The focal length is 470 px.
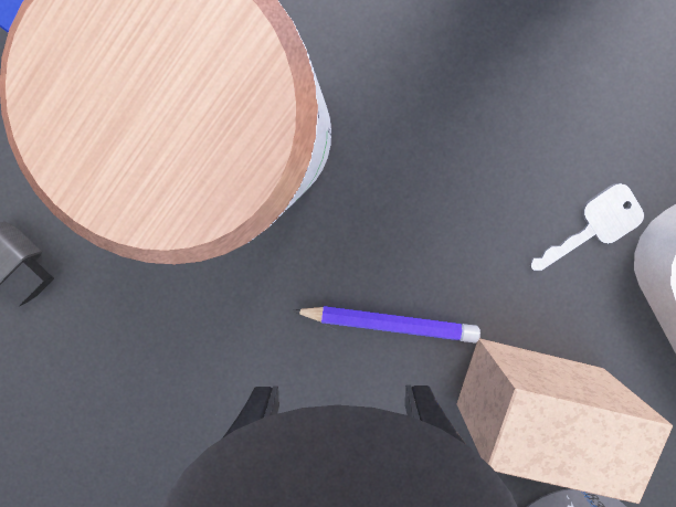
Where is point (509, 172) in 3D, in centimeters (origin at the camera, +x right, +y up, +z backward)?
(7.9, 3.7, -21.6)

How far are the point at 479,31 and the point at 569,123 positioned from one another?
0.058 meters

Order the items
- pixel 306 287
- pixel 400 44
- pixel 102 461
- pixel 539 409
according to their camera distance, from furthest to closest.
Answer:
pixel 102 461 → pixel 306 287 → pixel 400 44 → pixel 539 409

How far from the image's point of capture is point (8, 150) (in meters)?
0.216

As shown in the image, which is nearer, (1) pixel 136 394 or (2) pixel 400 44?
(2) pixel 400 44

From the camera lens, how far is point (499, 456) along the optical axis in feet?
0.615

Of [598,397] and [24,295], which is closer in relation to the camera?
[598,397]

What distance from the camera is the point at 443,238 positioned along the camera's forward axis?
222 millimetres

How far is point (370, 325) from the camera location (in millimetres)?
223

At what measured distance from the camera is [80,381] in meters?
0.240

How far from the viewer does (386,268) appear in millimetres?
226

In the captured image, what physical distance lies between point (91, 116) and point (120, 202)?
1.8 cm

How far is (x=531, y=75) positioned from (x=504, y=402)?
14.1 cm

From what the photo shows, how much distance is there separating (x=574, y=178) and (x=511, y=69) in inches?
2.28

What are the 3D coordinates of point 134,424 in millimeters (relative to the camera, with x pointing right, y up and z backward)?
(-106, -89, -245)

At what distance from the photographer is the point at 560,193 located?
217 millimetres

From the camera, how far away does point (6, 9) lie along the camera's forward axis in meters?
0.166

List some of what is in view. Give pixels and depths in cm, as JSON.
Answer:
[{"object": "plug", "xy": [14, 264], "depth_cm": 21.1}, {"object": "key", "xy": [600, 222], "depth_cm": 21.7}, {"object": "pencil", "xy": [393, 323], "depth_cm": 22.3}, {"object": "box", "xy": [560, 422], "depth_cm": 18.4}, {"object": "can", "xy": [162, 114], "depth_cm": 9.4}]
